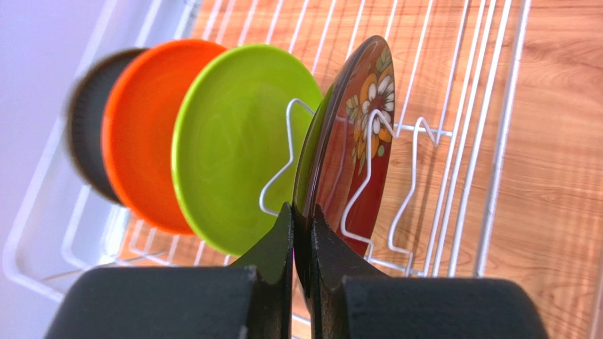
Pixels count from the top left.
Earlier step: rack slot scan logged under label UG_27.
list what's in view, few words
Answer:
plates, white wire rack, wooden surface, black gripper
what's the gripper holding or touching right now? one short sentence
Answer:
The gripper's jaws are at the lower edge of the plates standing nearest to it.
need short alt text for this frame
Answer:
Gripper at colourful plates in a wire dish rack
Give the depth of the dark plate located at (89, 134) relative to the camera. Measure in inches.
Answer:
9.2
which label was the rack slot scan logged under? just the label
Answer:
UG_27
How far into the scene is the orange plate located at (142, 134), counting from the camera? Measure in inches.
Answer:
8.1
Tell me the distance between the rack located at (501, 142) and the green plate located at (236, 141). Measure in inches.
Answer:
8.4
